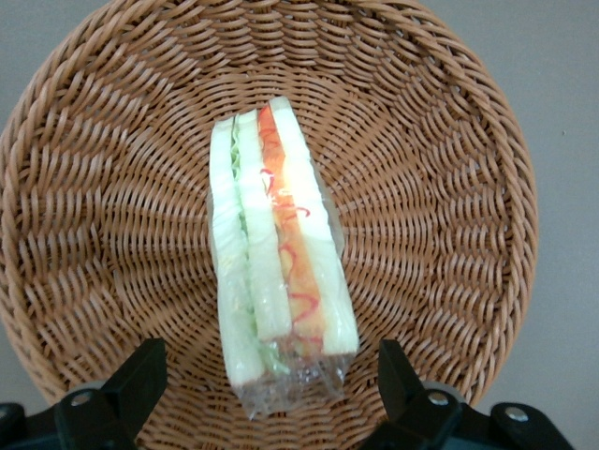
i need the depth for the point at (260, 128)
Give it in mm. Answer: Maybe 191 millimetres.
Which has the larger distance to the camera, the point at (153, 391) or the point at (227, 96)? Answer: The point at (227, 96).
Would you say the point at (304, 215) is behind the point at (179, 305), depth-wise, from the camera's view? Answer: nope
Is the separation between the point at (152, 199) and the camera under 100 millimetres? Answer: nope
I want to know how far the point at (60, 249) is from the camera. Give it in mm. Answer: Looks like 211 millimetres.
what is distance between the point at (304, 215) and the point at (60, 249)
Give it in mm. Answer: My estimate is 155 millimetres.
How much distance lies between the point at (152, 199) and the point at (260, 128), point to point? Give it in mm. Answer: Roughly 89 millimetres in a straight line.
